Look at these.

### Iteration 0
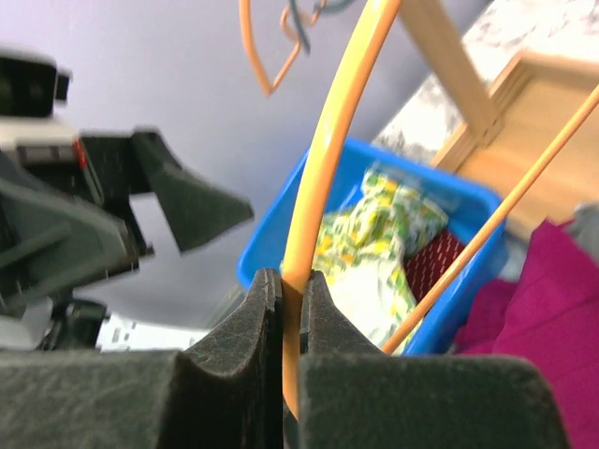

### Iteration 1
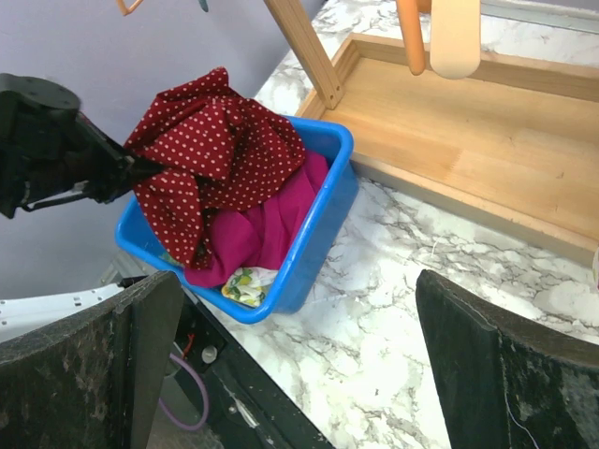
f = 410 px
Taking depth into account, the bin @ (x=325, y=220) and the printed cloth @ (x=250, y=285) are 0.143m apart.
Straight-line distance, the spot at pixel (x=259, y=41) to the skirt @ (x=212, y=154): 0.489m.
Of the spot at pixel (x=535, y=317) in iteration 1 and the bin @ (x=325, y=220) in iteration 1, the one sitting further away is the bin @ (x=325, y=220) in iteration 1.
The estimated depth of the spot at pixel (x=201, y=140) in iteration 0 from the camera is 0.717m.
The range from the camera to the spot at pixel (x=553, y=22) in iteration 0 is 0.625m.
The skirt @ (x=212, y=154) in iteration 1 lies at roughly 0.530m from the camera.
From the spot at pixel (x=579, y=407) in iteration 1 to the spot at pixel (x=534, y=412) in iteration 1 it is 0.013m.
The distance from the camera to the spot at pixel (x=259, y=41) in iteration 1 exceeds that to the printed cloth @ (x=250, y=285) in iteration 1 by 0.318m.
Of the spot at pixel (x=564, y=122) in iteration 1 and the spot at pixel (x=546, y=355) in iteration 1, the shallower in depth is the spot at pixel (x=546, y=355) in iteration 1.
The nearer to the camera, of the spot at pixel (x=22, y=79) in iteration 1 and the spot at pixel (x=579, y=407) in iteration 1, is the spot at pixel (x=579, y=407) in iteration 1.
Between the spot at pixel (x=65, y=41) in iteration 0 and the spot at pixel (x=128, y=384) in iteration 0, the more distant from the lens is the spot at pixel (x=65, y=41) in iteration 0.
